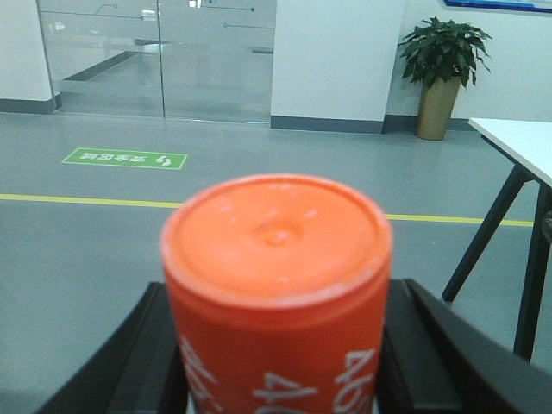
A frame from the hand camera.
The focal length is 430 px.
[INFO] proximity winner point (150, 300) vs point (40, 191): point (150, 300)
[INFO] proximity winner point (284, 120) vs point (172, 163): point (172, 163)
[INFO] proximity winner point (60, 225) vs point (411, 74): point (60, 225)
